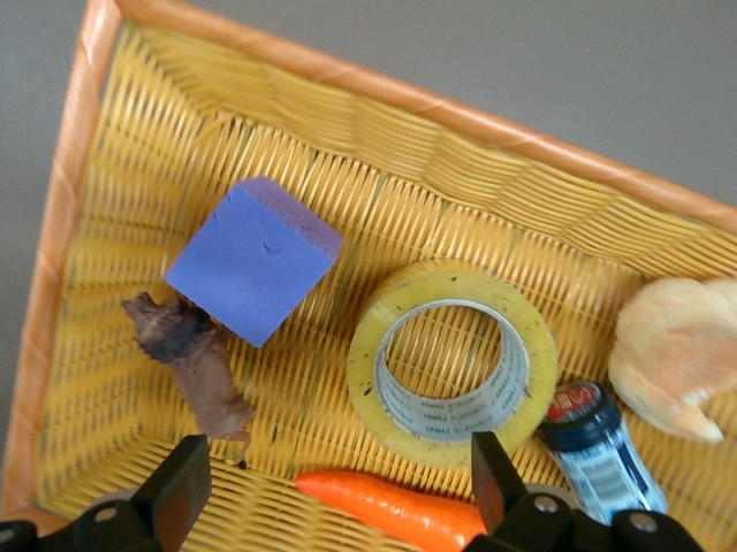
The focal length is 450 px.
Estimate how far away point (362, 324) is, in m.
0.232
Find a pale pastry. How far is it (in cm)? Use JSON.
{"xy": [679, 355], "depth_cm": 22.8}
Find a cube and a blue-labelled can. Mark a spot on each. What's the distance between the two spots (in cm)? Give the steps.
Cube: at (253, 258), depth ≈ 21.2 cm
Blue-labelled can: at (600, 455), depth ≈ 24.2 cm
Offset across the image ≈ 21.1 cm
Depth offset = 24.2 - 21.2 = 3.0 cm
Distance = √(offset across the image² + depth offset²) = √(21.1² + 3.0²) = 21.3 cm
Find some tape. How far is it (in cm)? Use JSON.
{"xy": [453, 362], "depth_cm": 28.4}
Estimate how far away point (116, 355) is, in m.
0.264
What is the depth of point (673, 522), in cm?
9.6
